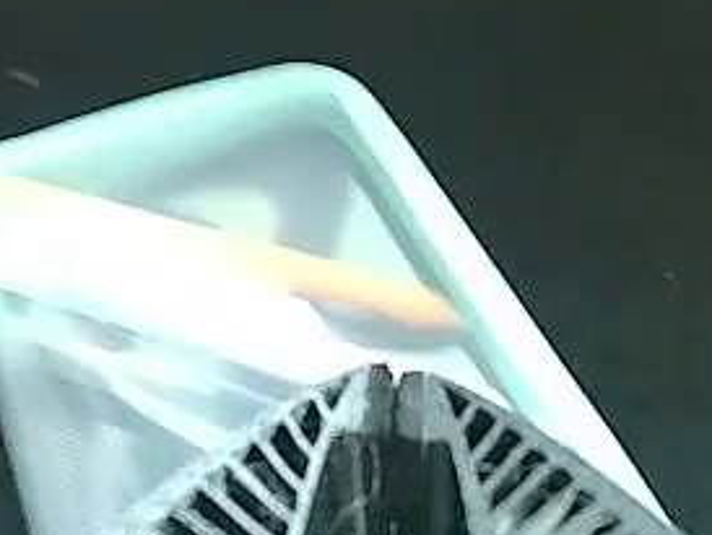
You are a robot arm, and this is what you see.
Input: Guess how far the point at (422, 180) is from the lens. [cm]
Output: 37.0 cm
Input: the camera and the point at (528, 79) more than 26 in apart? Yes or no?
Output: no
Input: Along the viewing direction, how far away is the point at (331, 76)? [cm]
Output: 40.2 cm
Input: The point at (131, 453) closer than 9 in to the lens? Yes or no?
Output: no
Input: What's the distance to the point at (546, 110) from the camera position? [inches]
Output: 15.4 in
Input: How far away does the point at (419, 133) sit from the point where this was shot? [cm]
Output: 38.9 cm
